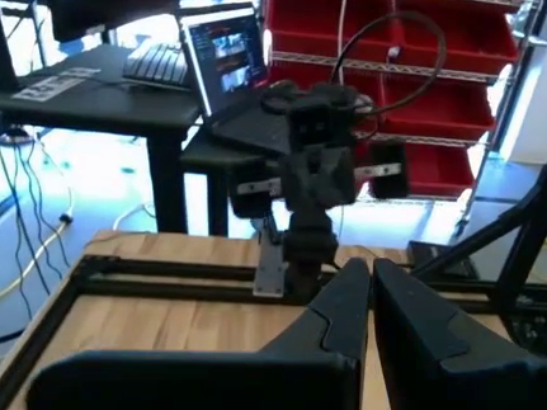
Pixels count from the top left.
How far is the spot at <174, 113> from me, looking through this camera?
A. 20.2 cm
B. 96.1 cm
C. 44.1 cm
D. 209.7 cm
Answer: B. 96.1 cm
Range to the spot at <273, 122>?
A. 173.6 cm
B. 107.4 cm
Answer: B. 107.4 cm
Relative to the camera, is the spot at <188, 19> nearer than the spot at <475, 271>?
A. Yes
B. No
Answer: B. No
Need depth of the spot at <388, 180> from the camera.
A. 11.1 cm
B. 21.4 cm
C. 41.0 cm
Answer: C. 41.0 cm
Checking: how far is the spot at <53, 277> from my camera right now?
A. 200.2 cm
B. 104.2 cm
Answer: A. 200.2 cm
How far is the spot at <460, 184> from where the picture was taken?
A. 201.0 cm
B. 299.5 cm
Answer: A. 201.0 cm
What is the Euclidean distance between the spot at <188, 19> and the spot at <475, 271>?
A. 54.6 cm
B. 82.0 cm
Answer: B. 82.0 cm
